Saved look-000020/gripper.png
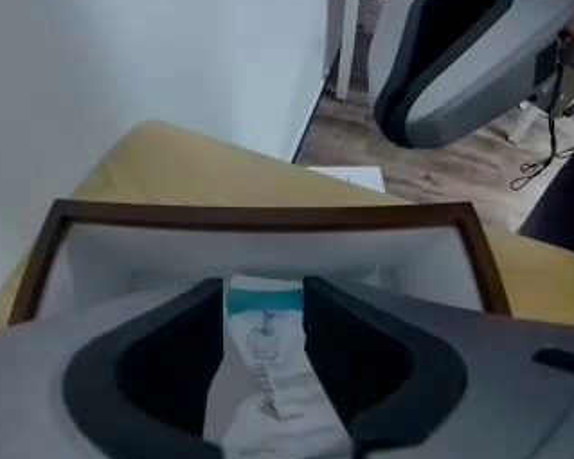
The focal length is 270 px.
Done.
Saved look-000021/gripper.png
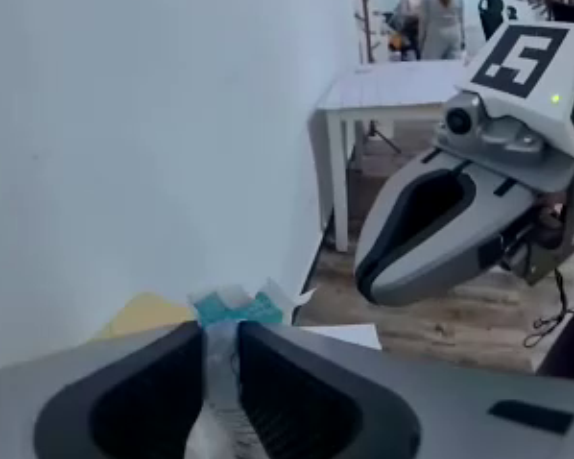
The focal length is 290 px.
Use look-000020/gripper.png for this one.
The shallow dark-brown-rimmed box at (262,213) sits 4.3 in from the camera.
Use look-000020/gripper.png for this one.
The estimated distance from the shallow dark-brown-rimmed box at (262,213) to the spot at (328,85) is 52.0 in.
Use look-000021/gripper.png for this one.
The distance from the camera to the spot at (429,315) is 43.9 in.
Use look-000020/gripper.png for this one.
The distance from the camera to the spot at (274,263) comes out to 5.0 in.
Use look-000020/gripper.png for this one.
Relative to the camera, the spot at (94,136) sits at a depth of 8.1 in.
